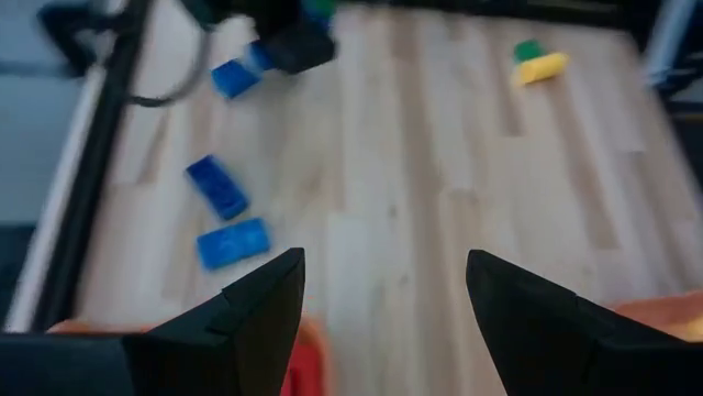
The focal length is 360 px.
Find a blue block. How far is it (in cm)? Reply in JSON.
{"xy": [237, 241], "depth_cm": 33.8}
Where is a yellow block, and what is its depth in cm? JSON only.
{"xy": [545, 66], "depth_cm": 48.2}
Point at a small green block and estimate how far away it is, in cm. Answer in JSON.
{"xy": [528, 50], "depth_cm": 49.5}
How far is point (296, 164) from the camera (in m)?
0.40
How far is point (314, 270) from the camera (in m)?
0.36
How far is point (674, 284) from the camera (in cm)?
41.0
